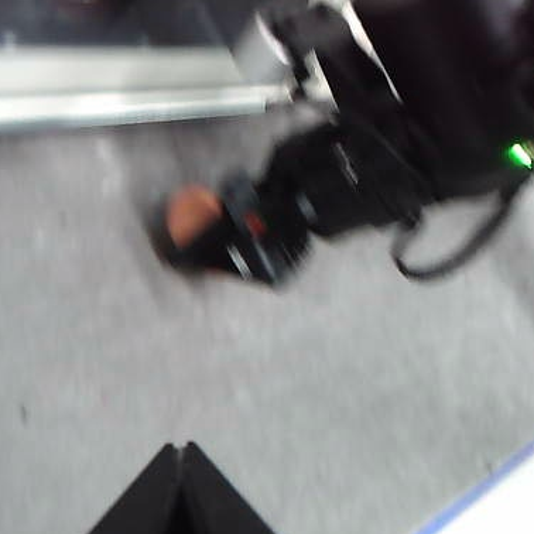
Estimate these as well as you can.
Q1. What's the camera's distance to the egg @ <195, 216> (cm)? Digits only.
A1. 37.9

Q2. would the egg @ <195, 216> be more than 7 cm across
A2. No

